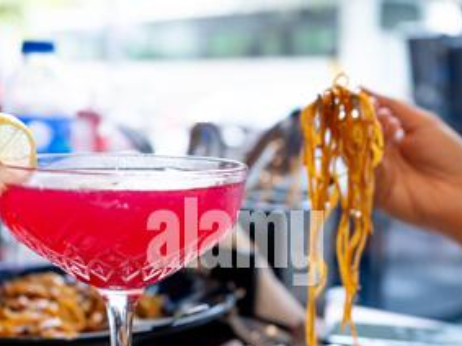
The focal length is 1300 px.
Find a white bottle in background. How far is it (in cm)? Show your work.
Pixel: (41, 116)
Edge pixels: (22, 261), (49, 43)
Span in the image = sqrt((49 - 22)^2 + (261 - 43)^2) = 220 px
Actual span ≈ 20.9 cm
Distance from the camera = focal length * actual span / span in the image = 1300 * 20.9 / 220 = 123.5 cm
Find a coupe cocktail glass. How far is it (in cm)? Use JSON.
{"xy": [119, 257], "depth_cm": 67.3}
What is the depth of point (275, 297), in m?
0.974
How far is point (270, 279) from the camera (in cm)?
97.9
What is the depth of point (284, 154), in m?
0.985
